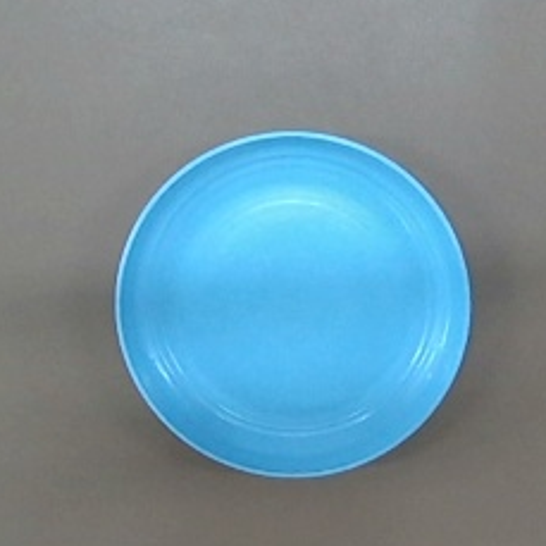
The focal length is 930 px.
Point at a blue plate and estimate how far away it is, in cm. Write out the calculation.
Location: (294, 292)
Endpoints: (118, 303), (468, 303)
Apparent size = 468 - 118 = 350 px
Real size ≈ 19.6 cm
Depth = focal length · real size / apparent size = 930 · 19.6 / 350 = 52.1 cm
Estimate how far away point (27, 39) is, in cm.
51.8
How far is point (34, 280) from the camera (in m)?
0.54
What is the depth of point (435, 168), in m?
0.53
